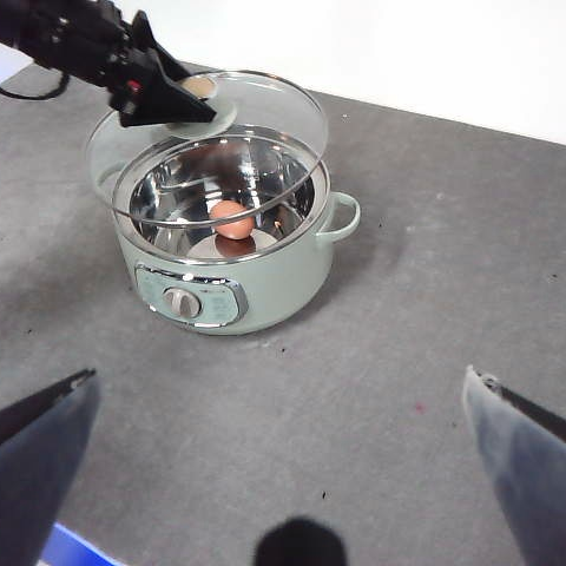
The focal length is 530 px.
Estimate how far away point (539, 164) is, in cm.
78.9
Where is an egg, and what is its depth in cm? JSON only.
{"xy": [235, 230], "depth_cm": 60.9}
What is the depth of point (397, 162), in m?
0.81
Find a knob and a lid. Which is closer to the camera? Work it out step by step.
Knob: at (183, 303), depth ≈ 52.7 cm
Lid: at (264, 136), depth ≈ 61.6 cm
Depths: 52.7 < 61.6
Closer to the camera: knob
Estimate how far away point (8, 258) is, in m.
0.70
